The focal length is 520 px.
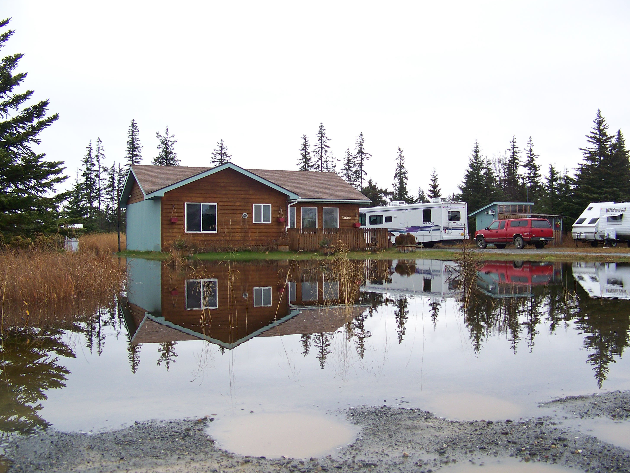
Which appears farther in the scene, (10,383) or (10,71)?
(10,71)

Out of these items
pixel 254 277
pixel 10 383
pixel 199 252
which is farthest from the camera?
pixel 199 252

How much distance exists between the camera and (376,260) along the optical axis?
2111cm

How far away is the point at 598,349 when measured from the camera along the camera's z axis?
6198 mm

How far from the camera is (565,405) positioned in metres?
4.29

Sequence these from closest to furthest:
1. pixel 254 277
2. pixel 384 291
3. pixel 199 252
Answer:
1. pixel 384 291
2. pixel 254 277
3. pixel 199 252

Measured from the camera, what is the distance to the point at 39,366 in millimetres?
5513

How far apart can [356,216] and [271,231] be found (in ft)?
20.0

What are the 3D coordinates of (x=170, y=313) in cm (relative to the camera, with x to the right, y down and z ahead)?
(-239, 126, 861)

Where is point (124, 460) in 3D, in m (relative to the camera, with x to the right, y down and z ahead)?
(-1.22, 1.43, 3.34)

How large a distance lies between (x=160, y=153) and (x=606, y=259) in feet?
181

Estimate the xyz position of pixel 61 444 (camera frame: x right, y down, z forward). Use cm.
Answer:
(-173, 142, 356)

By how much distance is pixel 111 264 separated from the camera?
41.7 feet

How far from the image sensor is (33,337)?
22.5ft

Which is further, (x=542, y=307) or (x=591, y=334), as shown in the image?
(x=542, y=307)

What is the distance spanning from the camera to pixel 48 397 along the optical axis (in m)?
4.56

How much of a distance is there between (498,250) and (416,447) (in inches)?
1049

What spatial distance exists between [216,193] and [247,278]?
11727 mm

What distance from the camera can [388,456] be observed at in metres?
3.39

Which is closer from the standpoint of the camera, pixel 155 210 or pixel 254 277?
pixel 254 277

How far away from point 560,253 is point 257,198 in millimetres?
14681

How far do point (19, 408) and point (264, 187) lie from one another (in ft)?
72.1

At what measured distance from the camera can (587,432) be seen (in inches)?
147
